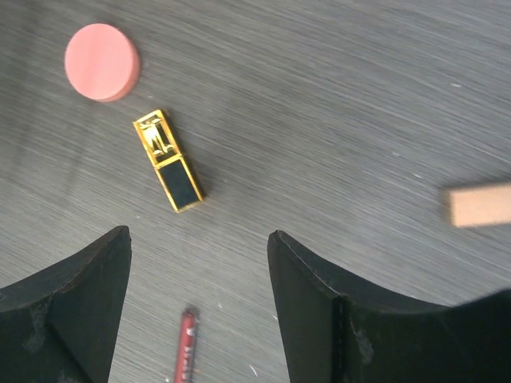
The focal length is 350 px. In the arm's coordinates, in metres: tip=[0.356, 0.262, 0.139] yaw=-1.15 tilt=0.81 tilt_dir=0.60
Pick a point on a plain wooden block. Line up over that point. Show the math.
Plain wooden block: pixel (499, 203)
Where the gripper would land: (228, 206)
Gap right in the image ~ 0.178 m
Gap up in the image ~ 0.007 m
Image right, in the arm's axes = (cos(yaw), sin(yaw)) = (cos(-1.15), sin(-1.15)) = (0.408, -0.913)
Image up, in the arm's axes = (-sin(yaw), cos(yaw)) = (0.913, 0.408)
Move = gap right * image right + gap up * image up = 0.178 * (0.408, -0.913) + 0.007 * (0.913, 0.408) = (0.079, -0.160) m
Target = tip + move = (0.356, 0.262) + (0.079, -0.160) = (0.435, 0.102) m
Distance to move = sqrt(0.079**2 + (-0.160)**2) = 0.178 m
Already lined up (within 0.02 m)? 0.178 >= 0.02, so no
